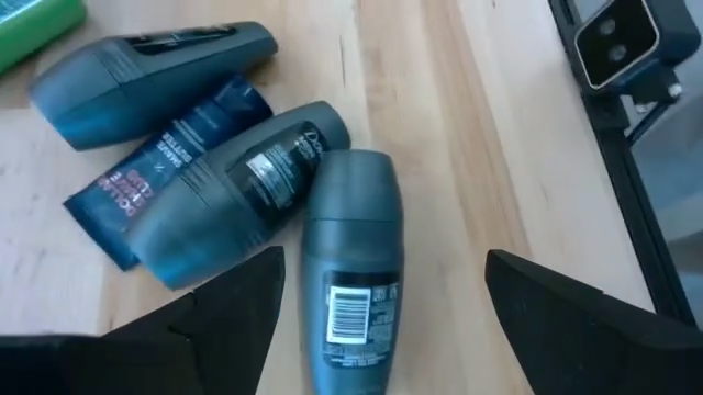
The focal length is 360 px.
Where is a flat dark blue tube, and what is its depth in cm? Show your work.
Position in the image: (166, 159)
Edges: (93, 239), (262, 98)
Size in pixels = √((262 - 93)² + (239 - 98)²) = 220 px
Actual size ≈ 10.0 cm
Depth = focal length · actual size / size in pixels = 360 · 10.0 / 220 = 16.4 cm
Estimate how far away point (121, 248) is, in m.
0.157
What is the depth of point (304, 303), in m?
0.145
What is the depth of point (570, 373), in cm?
7.2
